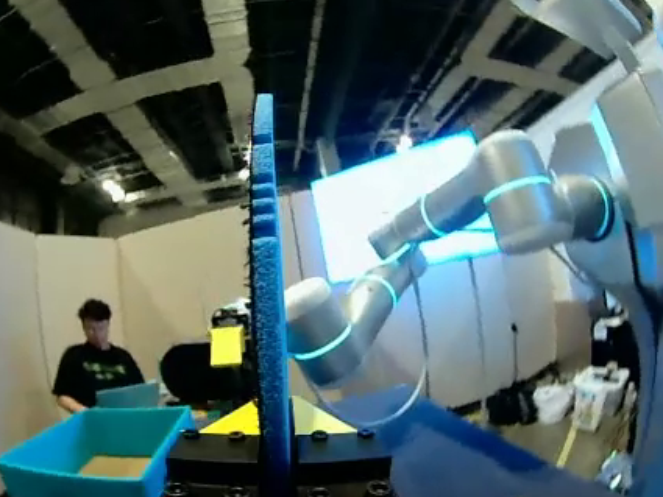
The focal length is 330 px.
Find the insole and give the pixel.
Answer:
[265, 359]

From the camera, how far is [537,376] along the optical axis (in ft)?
7.907

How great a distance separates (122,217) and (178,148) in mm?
2066

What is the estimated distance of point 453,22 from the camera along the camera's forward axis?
3436mm

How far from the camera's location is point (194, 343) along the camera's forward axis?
0.312 metres

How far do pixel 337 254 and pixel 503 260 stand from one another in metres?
1.457

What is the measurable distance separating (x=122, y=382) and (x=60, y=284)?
1147mm

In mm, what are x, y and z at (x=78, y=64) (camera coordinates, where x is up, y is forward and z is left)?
(2288, 2574, 2816)

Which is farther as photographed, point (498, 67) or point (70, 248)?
point (498, 67)

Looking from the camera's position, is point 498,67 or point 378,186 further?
point 498,67

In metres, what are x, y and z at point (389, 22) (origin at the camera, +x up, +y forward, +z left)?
(2.922, 3.515, -0.865)

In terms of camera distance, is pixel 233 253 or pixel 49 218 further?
pixel 49 218

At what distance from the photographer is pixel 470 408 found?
7.291ft

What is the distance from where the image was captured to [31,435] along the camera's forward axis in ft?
3.968

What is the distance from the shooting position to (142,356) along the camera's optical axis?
7.593 ft

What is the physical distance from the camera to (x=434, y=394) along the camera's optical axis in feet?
7.347

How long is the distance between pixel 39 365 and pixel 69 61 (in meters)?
3.353

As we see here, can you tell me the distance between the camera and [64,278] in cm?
198.4
